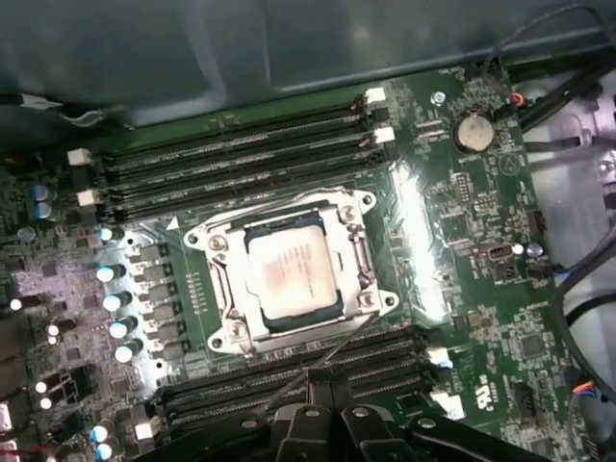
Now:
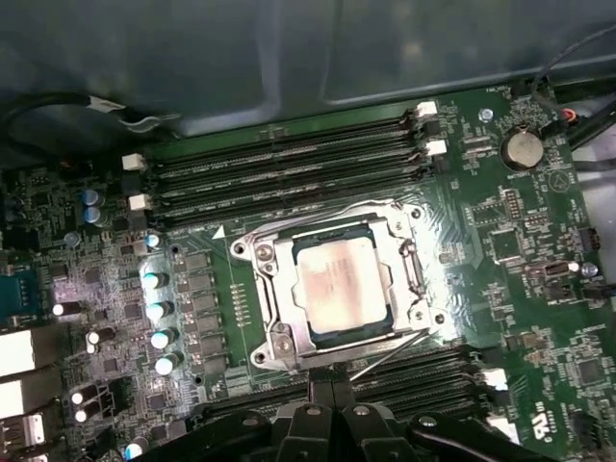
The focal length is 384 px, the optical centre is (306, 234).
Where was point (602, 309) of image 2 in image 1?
[545, 287]
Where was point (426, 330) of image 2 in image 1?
[377, 312]
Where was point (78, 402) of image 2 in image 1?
[42, 391]
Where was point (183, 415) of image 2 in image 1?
[146, 398]
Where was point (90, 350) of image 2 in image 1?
[52, 341]
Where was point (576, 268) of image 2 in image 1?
[520, 250]
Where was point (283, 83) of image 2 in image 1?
[224, 74]
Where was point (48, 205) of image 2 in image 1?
[0, 200]
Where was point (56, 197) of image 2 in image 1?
[6, 192]
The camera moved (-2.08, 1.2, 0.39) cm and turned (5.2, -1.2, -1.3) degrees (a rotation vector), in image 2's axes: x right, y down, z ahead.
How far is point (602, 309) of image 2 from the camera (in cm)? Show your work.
Same point in image 1: (545, 287)
Lens distortion: small
Without the rotation = (545, 287) rotated by (-5.2, 1.2, 1.3) degrees = (559, 330)
Disparity in x = 559 - 602 = -43 px
Pixels from centre = 559 - 306 = 253 px
Depth = (focal length * move right - pixels from centre * move ahead) / disparity = (384 * (-2.08) - 253 * 0.39) / (-43) = (-798.72 - 98.67) / (-43) = -897.39 / (-43) = 20.9 cm
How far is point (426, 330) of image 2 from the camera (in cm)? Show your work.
Same point in image 1: (377, 312)
Lens distortion: small
Without the rotation = (377, 312) rotated by (-5.2, 1.2, 1.3) degrees = (385, 351)
Disparity in x = 385 - 426 = -41 px
Pixels from centre = 385 - 306 = 79 px
Depth = (focal length * move right - pixels from centre * move ahead) / disparity = (384 * (-2.08) - 79 * 0.39) / (-41) = (-798.72 - 30.81) / (-41) = -829.53 / (-41) = 20.2 cm
